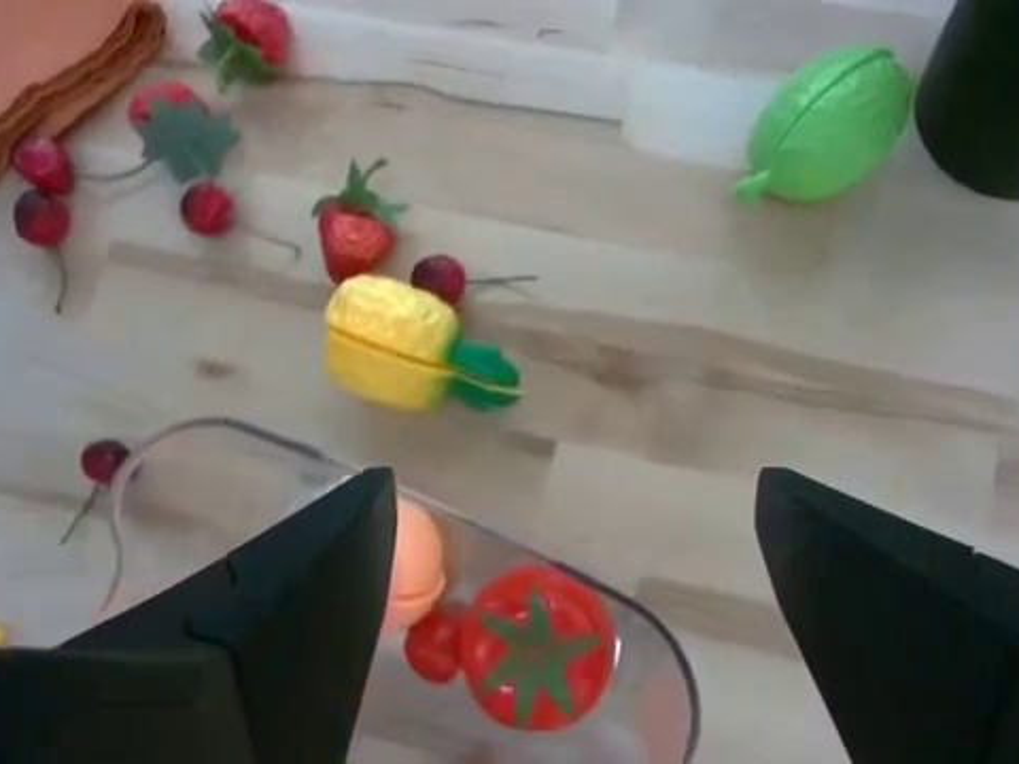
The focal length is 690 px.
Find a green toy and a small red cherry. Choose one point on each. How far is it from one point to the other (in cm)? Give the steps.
Green toy: at (833, 119), depth ≈ 25.3 cm
Small red cherry: at (105, 453), depth ≈ 28.3 cm
Difference across the image ≈ 31.4 cm
Depth difference = 28.3 - 25.3 = 3.0 cm
Straight-line distance = √(difference across the image² + depth difference²) = √(31.4² + 3.0²) = 31.5 cm
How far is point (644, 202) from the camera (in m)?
0.301
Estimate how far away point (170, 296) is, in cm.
31.0
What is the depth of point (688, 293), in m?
0.292
